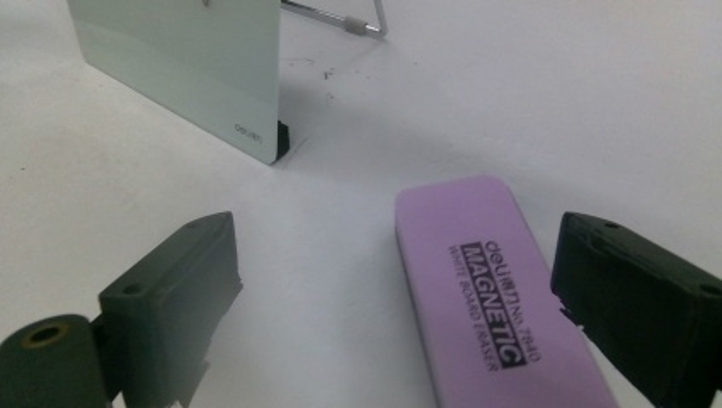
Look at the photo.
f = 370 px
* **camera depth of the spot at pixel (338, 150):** 0.218 m.
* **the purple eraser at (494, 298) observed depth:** 0.130 m.
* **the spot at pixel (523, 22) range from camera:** 0.283 m.
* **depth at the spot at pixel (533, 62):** 0.254 m.
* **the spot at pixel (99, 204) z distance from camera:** 0.207 m.
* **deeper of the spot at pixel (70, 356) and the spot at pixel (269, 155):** The spot at pixel (269, 155).
